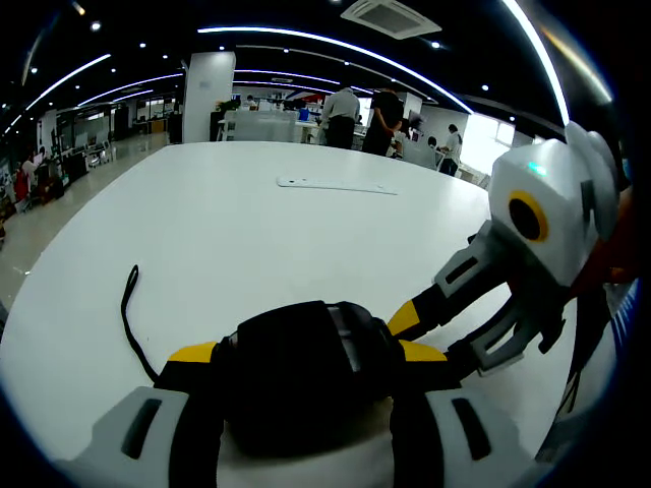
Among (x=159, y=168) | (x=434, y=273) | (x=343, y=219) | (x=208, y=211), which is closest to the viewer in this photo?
(x=434, y=273)

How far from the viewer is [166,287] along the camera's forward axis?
0.16 m

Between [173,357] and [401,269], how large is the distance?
0.24 meters

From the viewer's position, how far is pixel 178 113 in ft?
12.46

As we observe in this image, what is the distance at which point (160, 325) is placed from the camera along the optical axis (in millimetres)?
131

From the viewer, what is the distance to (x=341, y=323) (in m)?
0.08

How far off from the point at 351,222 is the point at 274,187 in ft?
0.56

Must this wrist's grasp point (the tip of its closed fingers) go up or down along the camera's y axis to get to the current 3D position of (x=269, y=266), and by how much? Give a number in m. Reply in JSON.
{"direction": "up", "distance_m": 0.039}

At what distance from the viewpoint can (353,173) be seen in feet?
1.94

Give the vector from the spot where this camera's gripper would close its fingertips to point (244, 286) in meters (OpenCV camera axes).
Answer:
(-0.070, -0.023, 0.072)

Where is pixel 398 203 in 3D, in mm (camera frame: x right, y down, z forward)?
(182, -98, 450)

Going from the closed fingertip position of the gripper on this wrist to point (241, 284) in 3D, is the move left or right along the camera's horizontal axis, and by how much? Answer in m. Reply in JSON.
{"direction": "left", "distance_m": 0.073}

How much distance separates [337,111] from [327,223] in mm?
2778

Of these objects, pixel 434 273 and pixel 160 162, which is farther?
pixel 160 162

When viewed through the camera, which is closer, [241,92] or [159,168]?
[159,168]

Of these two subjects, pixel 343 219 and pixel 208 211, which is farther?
pixel 343 219

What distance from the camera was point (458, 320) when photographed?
0.618 feet

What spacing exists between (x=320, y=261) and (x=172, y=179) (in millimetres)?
388

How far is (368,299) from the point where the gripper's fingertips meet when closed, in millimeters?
98

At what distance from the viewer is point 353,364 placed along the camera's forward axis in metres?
0.07

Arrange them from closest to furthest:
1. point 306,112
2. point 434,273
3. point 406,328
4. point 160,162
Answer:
point 406,328 → point 434,273 → point 160,162 → point 306,112

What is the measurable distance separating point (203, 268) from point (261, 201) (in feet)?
0.57

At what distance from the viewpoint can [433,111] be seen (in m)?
5.20

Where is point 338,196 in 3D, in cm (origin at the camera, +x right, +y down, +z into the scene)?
(4.2, -10.0, 41.2)

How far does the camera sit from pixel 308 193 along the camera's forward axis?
397mm

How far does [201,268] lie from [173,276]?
3.2 cm

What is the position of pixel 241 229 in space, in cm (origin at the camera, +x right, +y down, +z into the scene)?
(-9.6, -2.4, 26.3)
